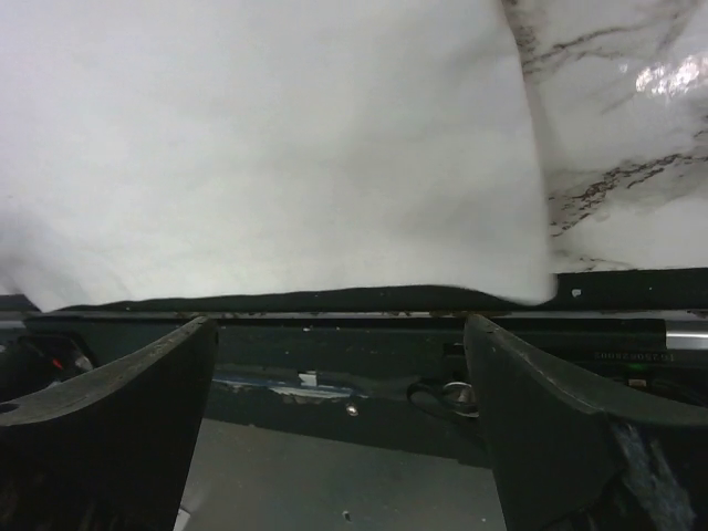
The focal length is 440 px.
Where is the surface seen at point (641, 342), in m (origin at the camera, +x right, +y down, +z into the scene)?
(0.136, 0.036, 0.206)

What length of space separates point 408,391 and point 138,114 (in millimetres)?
237

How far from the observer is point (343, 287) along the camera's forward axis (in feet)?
0.856

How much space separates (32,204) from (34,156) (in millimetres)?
56

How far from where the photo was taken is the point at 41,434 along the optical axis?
6.6cm

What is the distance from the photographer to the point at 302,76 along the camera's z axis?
0.637 feet

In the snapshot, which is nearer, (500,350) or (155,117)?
(500,350)

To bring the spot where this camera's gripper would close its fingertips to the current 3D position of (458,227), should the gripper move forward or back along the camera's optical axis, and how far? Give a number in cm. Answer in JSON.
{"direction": "forward", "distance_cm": 5.9}

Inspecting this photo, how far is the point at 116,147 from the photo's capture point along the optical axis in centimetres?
26.9

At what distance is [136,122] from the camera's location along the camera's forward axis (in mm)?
250

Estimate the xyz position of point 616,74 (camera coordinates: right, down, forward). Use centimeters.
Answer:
(9.0, -6.7, 14.9)

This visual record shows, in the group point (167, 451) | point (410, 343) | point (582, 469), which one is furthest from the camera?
point (410, 343)

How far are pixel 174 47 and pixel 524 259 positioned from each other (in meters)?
0.199

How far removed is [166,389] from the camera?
108 millimetres

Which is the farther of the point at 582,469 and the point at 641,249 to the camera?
the point at 641,249

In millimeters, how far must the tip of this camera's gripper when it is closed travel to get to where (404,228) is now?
87

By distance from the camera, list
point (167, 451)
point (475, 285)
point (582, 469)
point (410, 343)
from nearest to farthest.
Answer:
point (582, 469), point (167, 451), point (475, 285), point (410, 343)

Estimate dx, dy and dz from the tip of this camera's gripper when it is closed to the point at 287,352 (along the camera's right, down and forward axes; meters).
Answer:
(-0.046, 0.044, 0.177)

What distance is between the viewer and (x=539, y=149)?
0.173m

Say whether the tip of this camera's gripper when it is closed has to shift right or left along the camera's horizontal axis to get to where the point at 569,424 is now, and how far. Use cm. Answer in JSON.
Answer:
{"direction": "right", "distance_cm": 4.3}

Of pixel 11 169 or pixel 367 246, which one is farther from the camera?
pixel 11 169

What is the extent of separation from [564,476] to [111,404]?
0.087 metres

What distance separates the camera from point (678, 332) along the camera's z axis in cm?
19.7

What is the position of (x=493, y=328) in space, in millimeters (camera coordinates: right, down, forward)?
(40, 17, 125)

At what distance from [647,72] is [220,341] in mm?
323

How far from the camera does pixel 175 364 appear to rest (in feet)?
0.373

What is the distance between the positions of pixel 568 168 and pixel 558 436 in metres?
0.126
